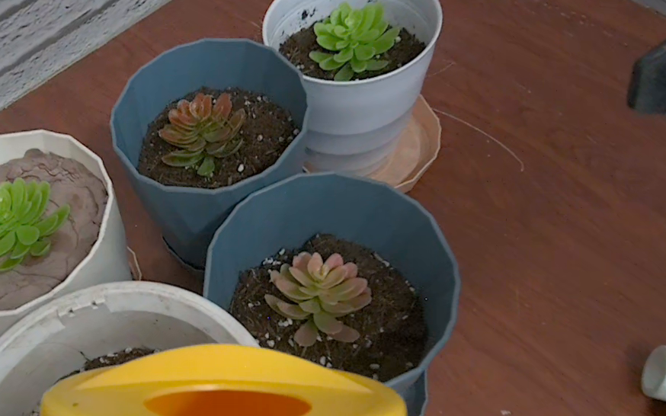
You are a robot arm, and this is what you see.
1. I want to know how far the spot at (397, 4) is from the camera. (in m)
0.442
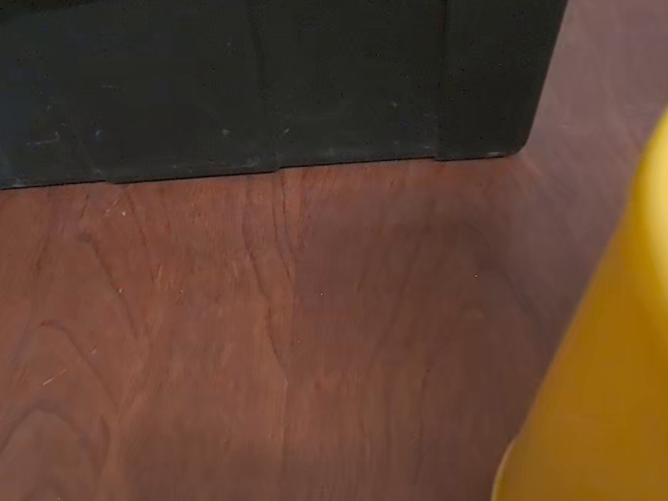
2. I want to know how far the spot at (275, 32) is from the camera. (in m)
0.189
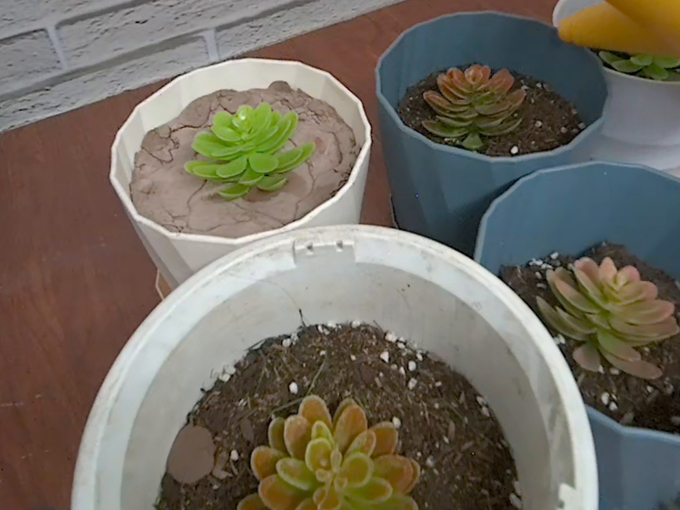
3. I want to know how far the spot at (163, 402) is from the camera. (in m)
0.247
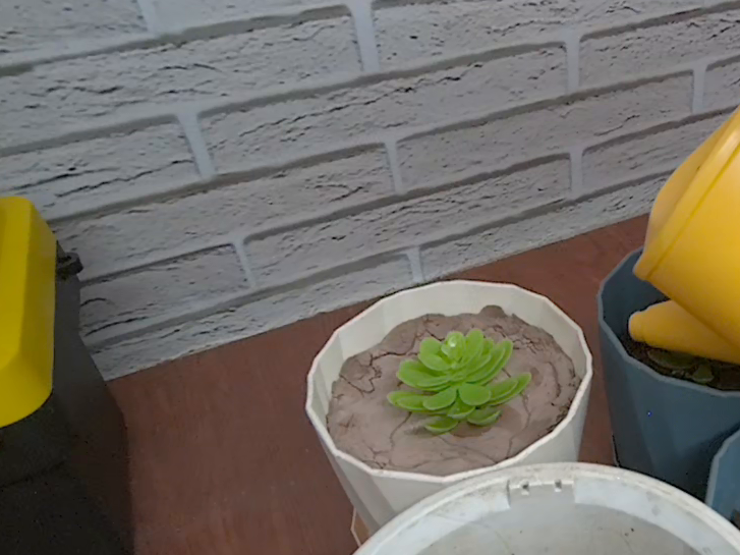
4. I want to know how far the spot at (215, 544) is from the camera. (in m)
0.447
